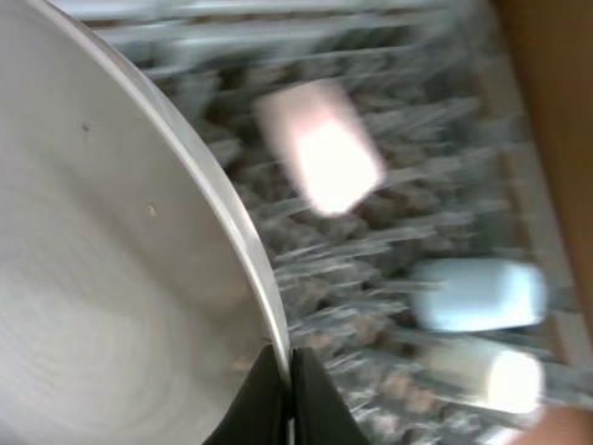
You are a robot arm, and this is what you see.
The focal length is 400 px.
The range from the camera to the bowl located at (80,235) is 122 millimetres.
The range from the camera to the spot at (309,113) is 303 millimetres.
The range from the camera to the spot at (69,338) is 136 millimetres.
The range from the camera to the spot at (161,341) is 128 millimetres.
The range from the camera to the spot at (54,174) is 116 millimetres.
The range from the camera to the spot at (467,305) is 374 millimetres.
